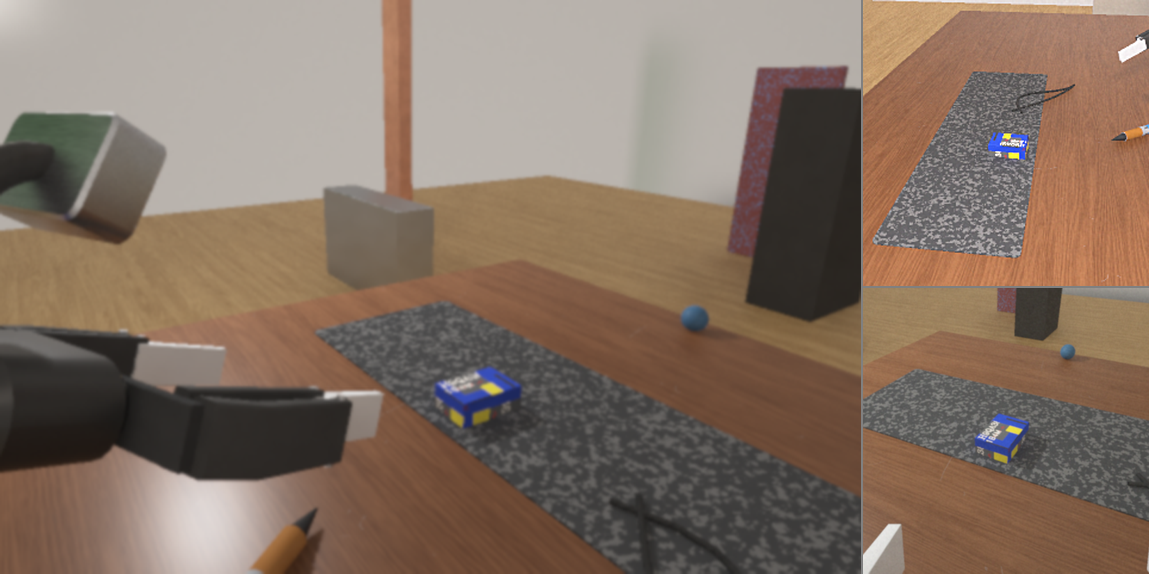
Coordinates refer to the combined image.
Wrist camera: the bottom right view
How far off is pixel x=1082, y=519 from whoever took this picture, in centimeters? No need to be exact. 32 centimeters, roughly.
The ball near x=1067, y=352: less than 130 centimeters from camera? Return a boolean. True
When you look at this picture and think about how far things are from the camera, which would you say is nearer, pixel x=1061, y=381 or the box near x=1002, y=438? Going with the box near x=1002, y=438.
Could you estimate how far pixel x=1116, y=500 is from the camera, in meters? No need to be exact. I'd say 0.33 meters.
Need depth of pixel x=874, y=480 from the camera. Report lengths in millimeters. Estimated at 352 millimeters.
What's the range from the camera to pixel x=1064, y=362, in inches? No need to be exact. Approximately 26 inches.
